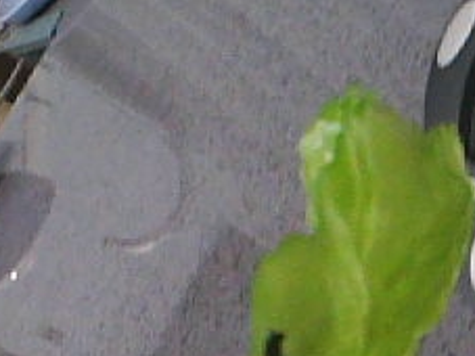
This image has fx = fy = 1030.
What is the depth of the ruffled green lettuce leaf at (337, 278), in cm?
13.7
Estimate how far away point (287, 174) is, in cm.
56.3
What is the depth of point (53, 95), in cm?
103.6
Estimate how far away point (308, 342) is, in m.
0.127
